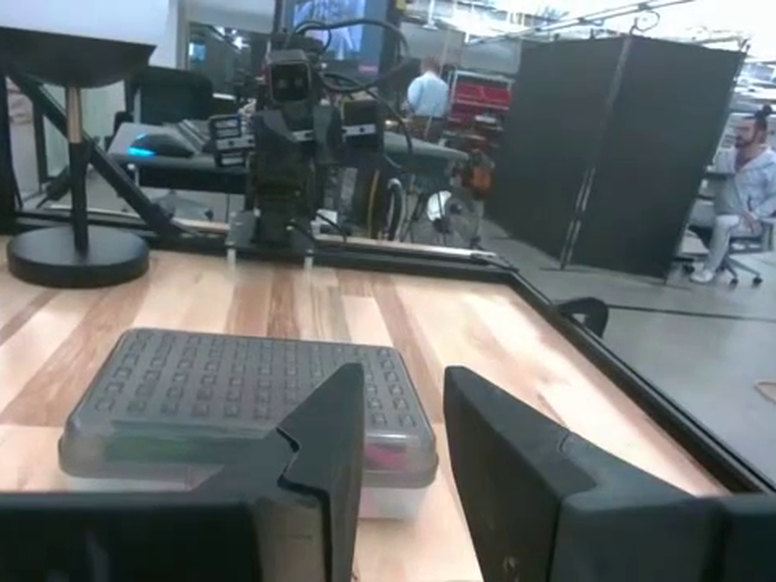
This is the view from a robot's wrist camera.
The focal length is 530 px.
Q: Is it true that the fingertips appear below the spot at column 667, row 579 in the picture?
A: No.
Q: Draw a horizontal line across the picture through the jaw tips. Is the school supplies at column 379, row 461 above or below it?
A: Below.
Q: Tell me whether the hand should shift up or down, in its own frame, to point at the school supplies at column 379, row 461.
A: Down.
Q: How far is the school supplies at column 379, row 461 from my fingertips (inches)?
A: 8.1 in.
